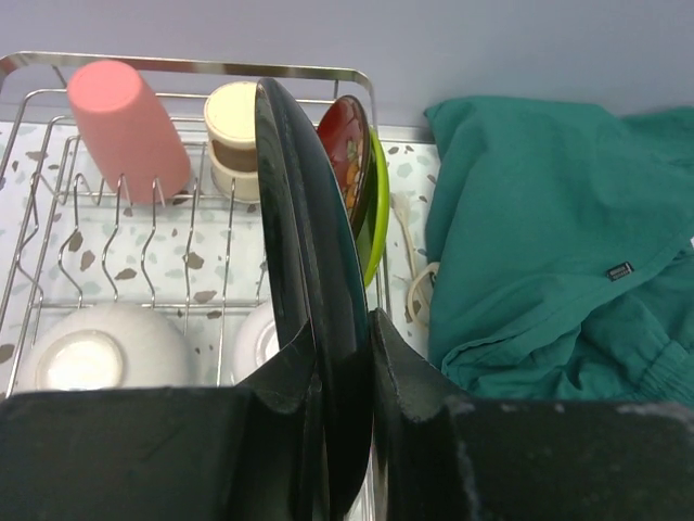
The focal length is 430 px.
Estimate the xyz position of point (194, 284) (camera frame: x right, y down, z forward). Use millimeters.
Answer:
(-153, 17, 405)

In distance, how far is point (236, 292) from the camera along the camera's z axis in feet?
1.337

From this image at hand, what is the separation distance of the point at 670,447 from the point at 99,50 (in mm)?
501

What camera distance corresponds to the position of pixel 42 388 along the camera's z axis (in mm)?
276

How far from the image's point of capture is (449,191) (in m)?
0.430

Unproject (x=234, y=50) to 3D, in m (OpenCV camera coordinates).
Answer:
(-0.115, -0.206, 0.403)

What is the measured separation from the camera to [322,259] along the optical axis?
0.352ft

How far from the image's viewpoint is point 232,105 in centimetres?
34.4

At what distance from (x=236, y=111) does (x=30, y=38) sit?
0.712 ft

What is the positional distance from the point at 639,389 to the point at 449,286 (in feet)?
0.579

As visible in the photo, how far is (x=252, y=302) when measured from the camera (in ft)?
1.332

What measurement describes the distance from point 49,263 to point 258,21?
0.967 feet

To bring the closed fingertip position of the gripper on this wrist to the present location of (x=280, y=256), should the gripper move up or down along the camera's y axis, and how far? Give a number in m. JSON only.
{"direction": "up", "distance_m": 0.023}

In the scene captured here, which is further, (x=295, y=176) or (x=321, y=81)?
(x=321, y=81)

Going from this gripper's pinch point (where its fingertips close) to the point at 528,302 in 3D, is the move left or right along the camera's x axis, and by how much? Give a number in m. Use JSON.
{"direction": "right", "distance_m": 0.142}

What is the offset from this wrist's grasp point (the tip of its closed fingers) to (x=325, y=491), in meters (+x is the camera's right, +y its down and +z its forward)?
(-0.005, 0.034, -0.052)

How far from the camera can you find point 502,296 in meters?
0.360

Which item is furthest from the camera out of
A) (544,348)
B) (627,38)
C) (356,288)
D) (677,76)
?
(677,76)

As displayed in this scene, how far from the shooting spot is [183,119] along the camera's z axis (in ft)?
1.513

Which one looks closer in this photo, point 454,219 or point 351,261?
point 351,261

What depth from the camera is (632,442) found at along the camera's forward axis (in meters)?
0.032

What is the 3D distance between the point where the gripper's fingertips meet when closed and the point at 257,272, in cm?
28.3

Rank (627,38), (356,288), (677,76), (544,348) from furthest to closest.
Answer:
(677,76) → (627,38) → (544,348) → (356,288)

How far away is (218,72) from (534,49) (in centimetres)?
29.8

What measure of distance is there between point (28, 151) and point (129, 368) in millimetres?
300

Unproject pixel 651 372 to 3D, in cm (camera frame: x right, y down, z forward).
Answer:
(24.0, 8.6, 34.2)

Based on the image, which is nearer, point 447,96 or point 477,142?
point 477,142
